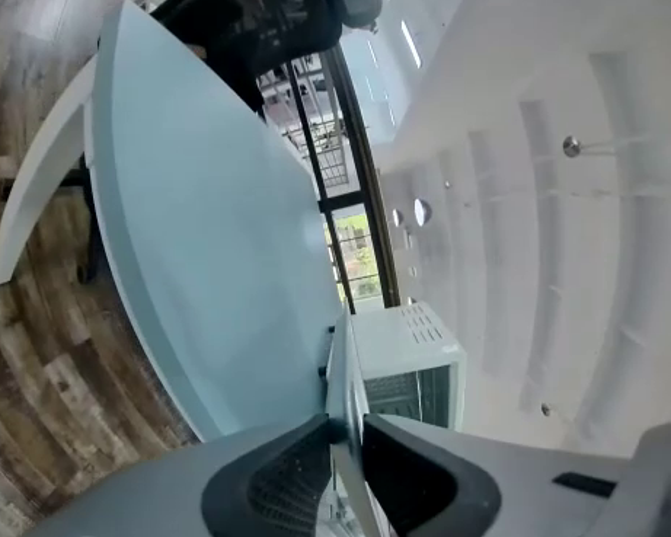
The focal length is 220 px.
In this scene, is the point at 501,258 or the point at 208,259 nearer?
the point at 208,259

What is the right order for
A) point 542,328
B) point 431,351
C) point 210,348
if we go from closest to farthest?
point 210,348 → point 431,351 → point 542,328

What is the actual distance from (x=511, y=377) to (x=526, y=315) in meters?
1.466

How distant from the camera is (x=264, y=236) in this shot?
319 millimetres

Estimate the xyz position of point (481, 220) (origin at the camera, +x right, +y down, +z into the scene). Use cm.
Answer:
(279.6, -102.4, 384.1)

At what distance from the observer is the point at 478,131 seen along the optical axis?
3332 mm

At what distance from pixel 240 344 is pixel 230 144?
25.6cm

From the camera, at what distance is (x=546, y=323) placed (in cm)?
259.7

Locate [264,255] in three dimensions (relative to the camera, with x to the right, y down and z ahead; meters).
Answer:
(-0.100, -0.020, 0.307)

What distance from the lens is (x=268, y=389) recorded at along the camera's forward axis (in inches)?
8.46

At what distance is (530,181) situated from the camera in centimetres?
259.2

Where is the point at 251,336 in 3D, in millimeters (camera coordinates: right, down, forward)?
(-90, 70, 217)

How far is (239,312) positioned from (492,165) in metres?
4.551

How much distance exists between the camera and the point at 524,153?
256.0 centimetres

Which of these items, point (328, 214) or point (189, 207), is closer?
point (189, 207)

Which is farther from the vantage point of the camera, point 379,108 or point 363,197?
point 379,108

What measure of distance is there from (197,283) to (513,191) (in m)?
4.311

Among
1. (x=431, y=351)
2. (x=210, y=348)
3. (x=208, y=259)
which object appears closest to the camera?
(x=210, y=348)

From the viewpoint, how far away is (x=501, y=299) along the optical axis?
11.840 feet

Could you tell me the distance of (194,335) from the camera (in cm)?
14.4

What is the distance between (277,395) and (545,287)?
13.392ft

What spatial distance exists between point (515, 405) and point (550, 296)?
8.282 ft

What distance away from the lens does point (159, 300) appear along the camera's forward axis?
124 millimetres
